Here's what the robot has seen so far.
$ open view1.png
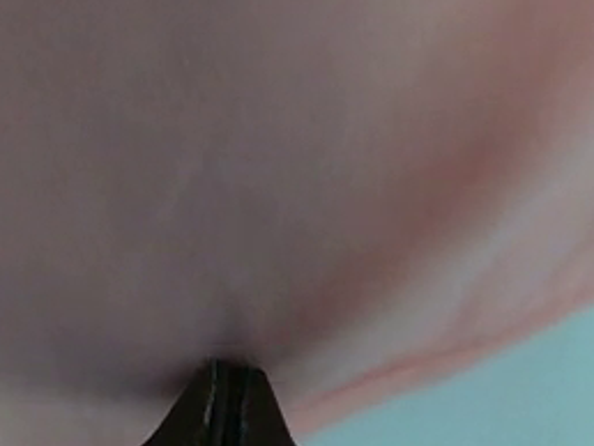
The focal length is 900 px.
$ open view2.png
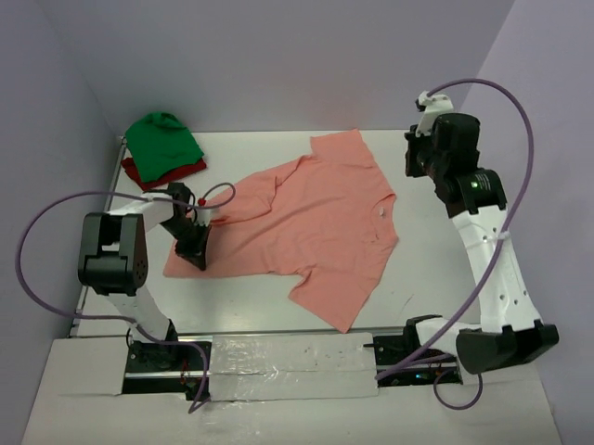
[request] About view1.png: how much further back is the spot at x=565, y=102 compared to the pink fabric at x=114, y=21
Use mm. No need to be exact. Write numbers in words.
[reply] thirty-four millimetres
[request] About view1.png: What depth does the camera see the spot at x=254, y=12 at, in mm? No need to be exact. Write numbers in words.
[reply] ninety-eight millimetres
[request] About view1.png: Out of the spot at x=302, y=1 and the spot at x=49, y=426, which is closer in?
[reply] the spot at x=302, y=1
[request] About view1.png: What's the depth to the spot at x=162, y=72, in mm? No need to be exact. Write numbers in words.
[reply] one hundred millimetres
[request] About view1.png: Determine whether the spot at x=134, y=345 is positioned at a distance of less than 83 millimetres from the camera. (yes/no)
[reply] no
